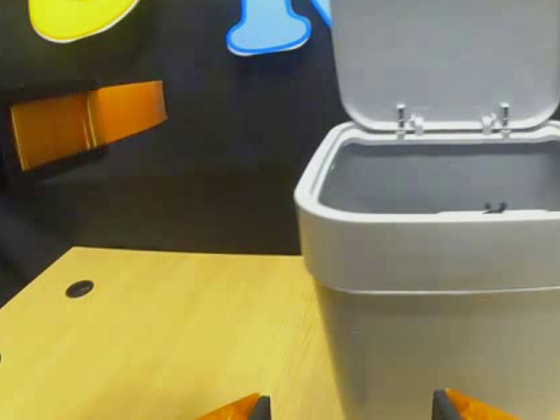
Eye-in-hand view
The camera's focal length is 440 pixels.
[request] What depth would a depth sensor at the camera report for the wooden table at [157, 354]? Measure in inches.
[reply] 19.6 inches
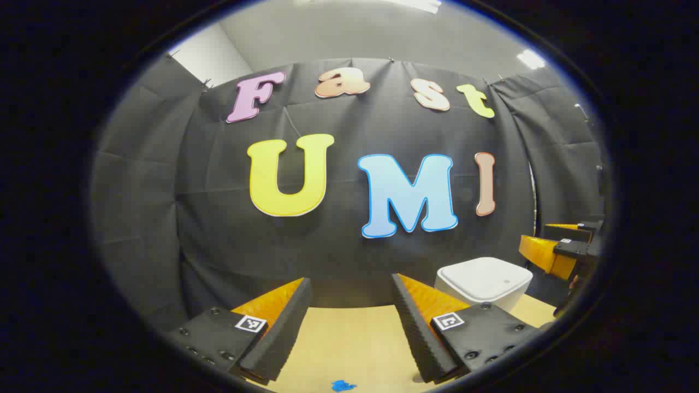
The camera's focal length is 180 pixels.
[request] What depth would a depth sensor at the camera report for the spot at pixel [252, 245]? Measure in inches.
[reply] 23.2 inches
